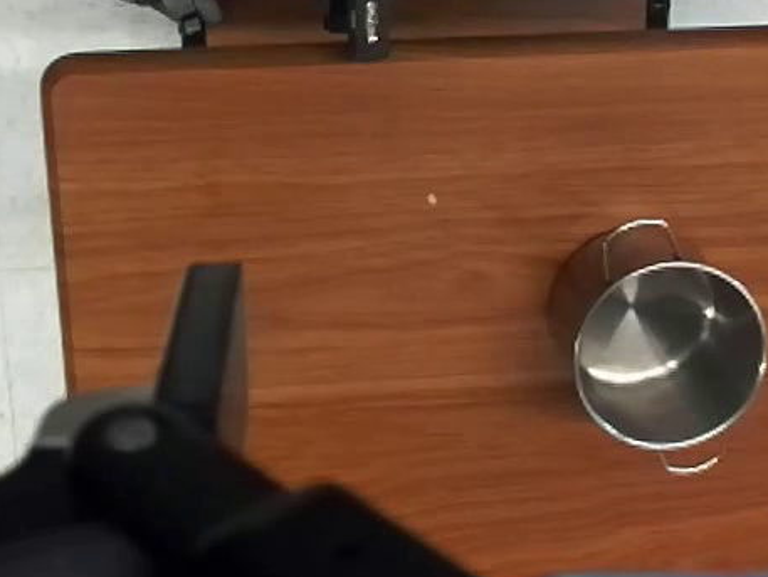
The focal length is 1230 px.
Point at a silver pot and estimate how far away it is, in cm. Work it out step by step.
Pixel: (657, 320)
Edges: (561, 265), (741, 413)
Size in the image = √((741 − 561)² + (413 − 265)²) = 233 px
Real size ≈ 11.6 cm
Depth = focal length × real size / size in the image = 1230 × 11.6 / 233 = 61.2 cm
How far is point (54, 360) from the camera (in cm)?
146.9
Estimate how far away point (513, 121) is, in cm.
64.3
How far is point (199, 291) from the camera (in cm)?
14.7
